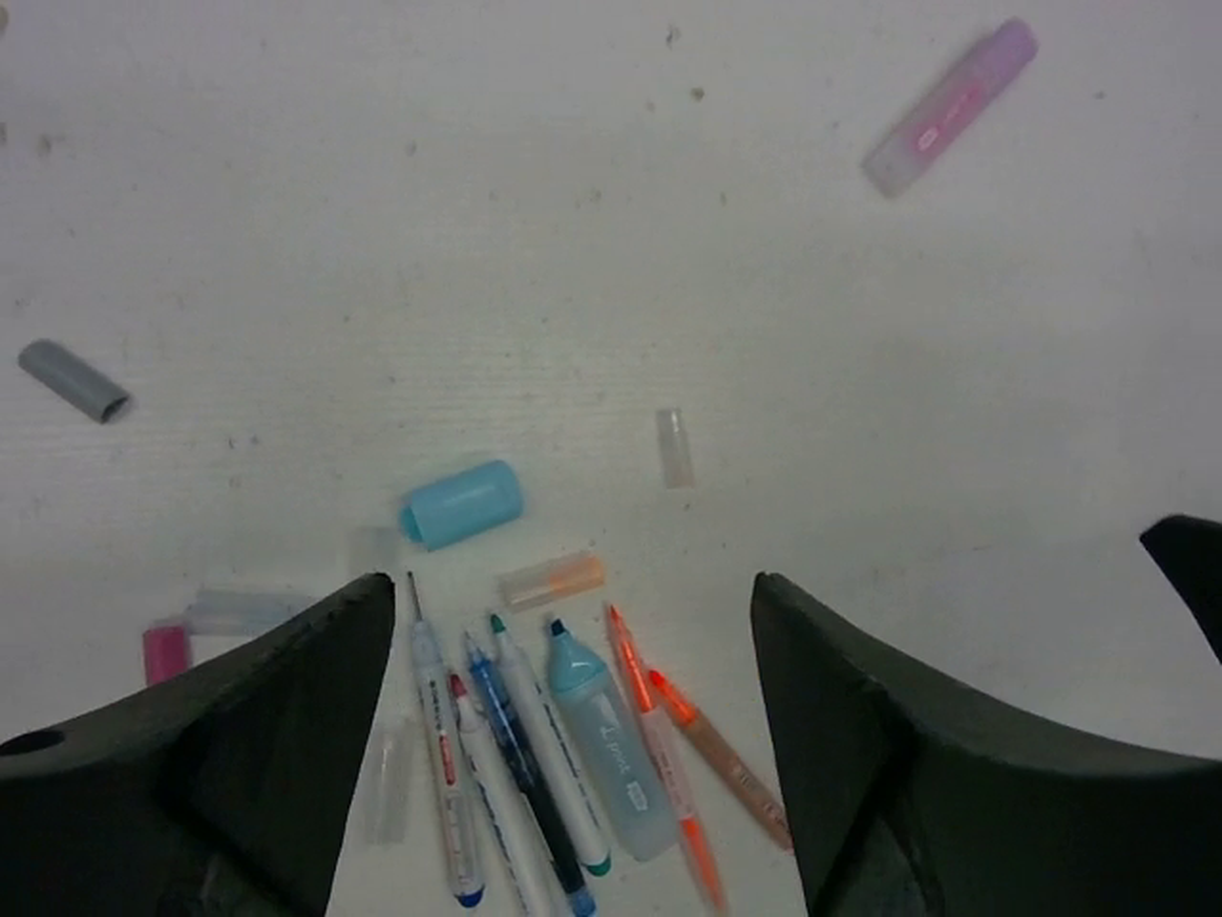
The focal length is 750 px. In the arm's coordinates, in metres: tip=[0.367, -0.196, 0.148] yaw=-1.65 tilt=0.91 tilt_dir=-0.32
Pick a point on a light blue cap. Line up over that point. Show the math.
Light blue cap: at (464, 505)
Spot straight below the gripper: (486, 539)
Error right in the image ≈ -0.010 m
Error up in the image ≈ 0.013 m
Image right, in the arm's axes = (cos(yaw), sin(yaw)) = (cos(-1.65), sin(-1.65)) = (-0.079, -0.997)
Image up, in the arm's axes = (-sin(yaw), cos(yaw)) = (0.997, -0.079)
Move = error right · image right + error up · image up = -0.010 · (-0.079, -0.997) + 0.013 · (0.997, -0.079) = (0.014, 0.009) m
Goal = tip + move = (0.367, -0.196) + (0.014, 0.009) = (0.381, -0.187) m
Length of the move = √(0.014² + 0.009²) = 0.017 m
Lined up to begin with (within 0.02 m)? 0.017 < 0.02, so yes
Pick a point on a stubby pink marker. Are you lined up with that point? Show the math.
Stubby pink marker: at (999, 56)
Spot straight below the gripper: (486, 539)
Error right in the image ≈ 0.248 m
Error up in the image ≈ 0.233 m
Image right, in the arm's axes = (cos(yaw), sin(yaw)) = (cos(-1.65), sin(-1.65)) = (-0.079, -0.997)
Image up, in the arm's axes = (-sin(yaw), cos(yaw)) = (0.997, -0.079)
Move = error right · image right + error up · image up = 0.248 · (-0.079, -0.997) + 0.233 · (0.997, -0.079) = (0.213, -0.266) m
Goal = tip + move = (0.367, -0.196) + (0.213, -0.266) = (0.580, -0.462) m
Length of the move = √(0.213² + (-0.266)²) = 0.341 m
Lined up (within 0.02 m)? 0.341 ≥ 0.02, so no
